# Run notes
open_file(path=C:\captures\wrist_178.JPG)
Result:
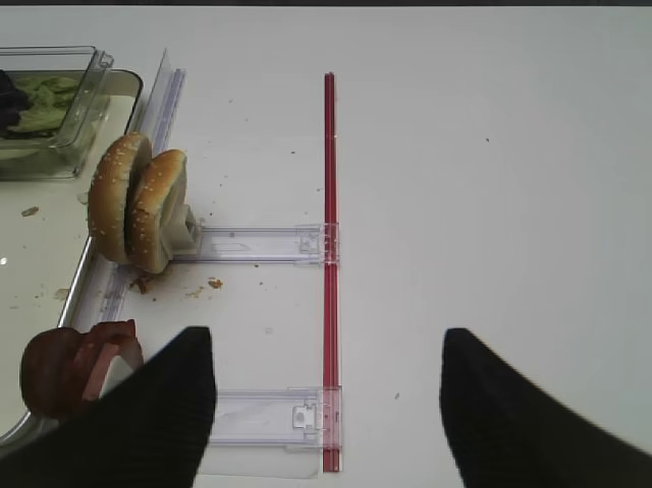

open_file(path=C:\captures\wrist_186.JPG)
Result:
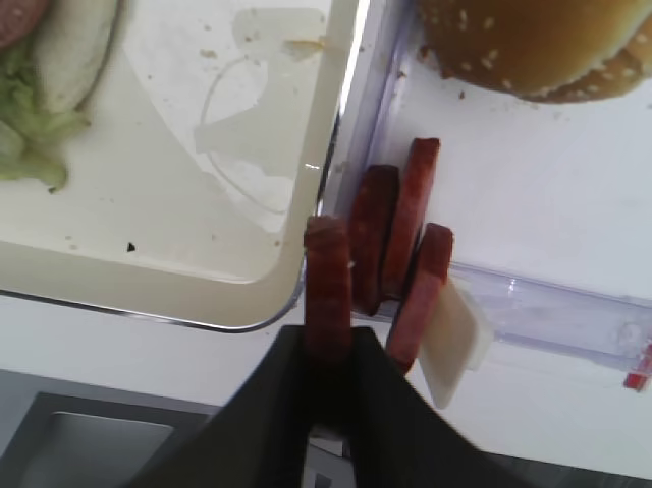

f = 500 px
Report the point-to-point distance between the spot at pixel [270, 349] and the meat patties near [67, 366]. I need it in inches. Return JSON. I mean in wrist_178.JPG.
{"estimate_in": 5.0}
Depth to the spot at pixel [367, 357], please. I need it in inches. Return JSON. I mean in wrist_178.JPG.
{"estimate_in": 13.9}
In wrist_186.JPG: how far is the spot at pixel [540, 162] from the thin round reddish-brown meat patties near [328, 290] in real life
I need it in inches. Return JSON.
{"estimate_in": 5.9}
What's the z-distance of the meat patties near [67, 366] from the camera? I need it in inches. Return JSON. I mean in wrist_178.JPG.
{"estimate_in": 11.4}
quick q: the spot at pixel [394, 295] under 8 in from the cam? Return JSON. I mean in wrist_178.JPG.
{"estimate": false}
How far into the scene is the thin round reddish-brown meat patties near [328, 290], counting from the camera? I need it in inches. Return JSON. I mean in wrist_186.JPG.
{"estimate_in": 4.0}
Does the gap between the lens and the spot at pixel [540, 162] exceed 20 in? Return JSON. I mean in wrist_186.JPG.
{"estimate": false}
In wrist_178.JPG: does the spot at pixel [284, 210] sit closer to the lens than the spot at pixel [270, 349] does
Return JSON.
{"estimate": false}
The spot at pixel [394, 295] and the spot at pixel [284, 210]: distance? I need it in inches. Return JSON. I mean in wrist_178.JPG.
{"estimate_in": 4.8}
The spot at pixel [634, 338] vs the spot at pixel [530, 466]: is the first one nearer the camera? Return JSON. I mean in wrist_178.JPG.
{"estimate": false}
